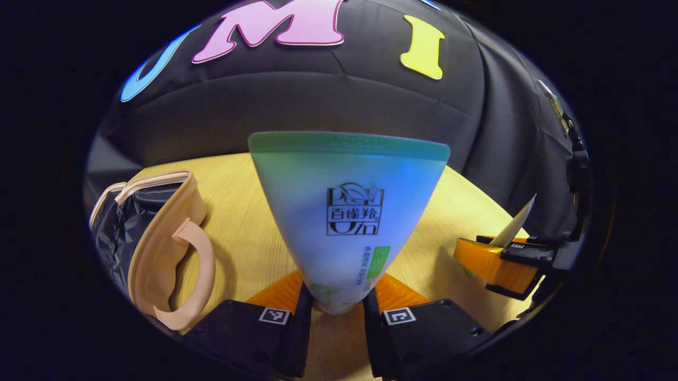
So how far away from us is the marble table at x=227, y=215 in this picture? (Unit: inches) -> no marble table visible
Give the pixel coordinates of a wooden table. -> x=249, y=222
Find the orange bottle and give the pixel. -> no orange bottle visible
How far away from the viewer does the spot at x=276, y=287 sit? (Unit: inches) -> 3.7
